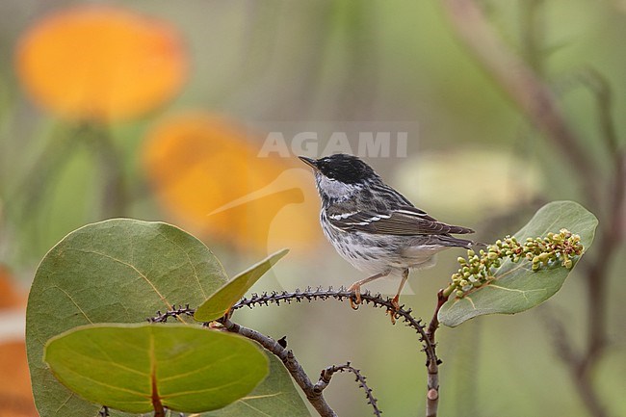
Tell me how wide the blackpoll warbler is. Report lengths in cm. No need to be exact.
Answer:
6 centimetres
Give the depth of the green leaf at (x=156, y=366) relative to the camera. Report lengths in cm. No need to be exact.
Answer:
63 centimetres
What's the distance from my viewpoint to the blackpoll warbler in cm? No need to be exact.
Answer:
84 centimetres
